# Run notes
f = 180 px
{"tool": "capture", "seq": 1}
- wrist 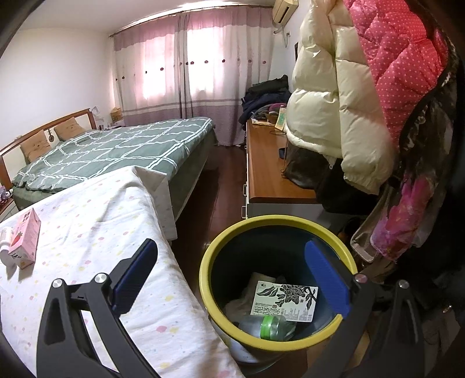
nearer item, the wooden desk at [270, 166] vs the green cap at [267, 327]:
The green cap.
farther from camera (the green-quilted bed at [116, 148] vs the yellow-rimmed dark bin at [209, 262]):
The green-quilted bed.
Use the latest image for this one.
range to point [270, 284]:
12 in.
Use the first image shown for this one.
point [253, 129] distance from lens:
61 in.
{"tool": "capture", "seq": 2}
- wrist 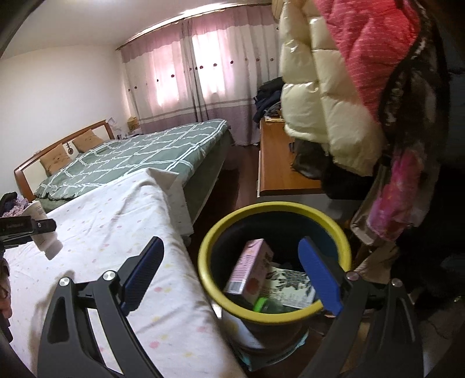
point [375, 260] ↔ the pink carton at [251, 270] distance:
11 in.
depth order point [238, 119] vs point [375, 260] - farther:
Point [238, 119].
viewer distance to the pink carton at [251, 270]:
11 in.
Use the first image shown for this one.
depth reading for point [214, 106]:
103 in.
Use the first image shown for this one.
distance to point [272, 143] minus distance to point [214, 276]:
35 in.
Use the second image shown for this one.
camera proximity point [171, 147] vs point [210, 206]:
Point [171, 147].
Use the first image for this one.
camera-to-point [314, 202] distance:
23 in.
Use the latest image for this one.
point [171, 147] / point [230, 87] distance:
72 in.
